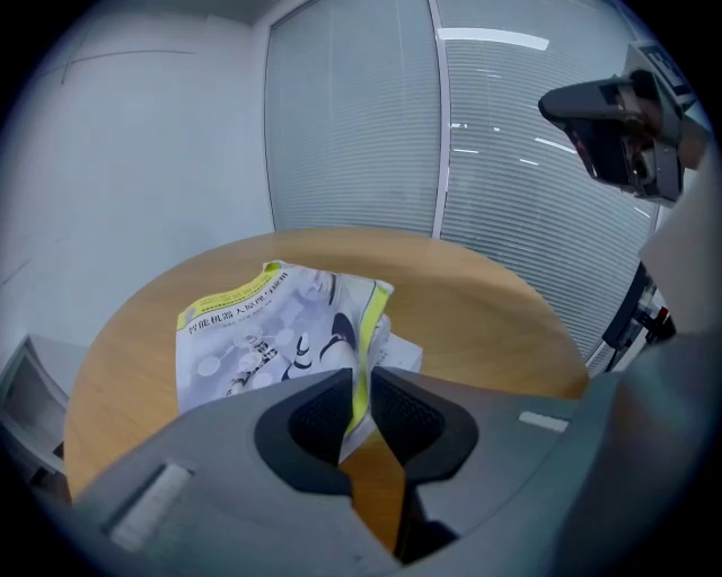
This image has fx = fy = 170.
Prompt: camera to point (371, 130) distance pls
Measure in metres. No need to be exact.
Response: 0.60 m

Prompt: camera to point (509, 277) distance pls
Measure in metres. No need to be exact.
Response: 0.32 m

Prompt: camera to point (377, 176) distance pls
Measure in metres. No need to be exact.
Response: 0.69 m

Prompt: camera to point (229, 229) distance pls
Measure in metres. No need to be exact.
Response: 1.08 m

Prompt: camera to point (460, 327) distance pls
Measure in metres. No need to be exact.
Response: 0.20 m

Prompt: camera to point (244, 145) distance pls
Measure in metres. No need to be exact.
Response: 0.86 m

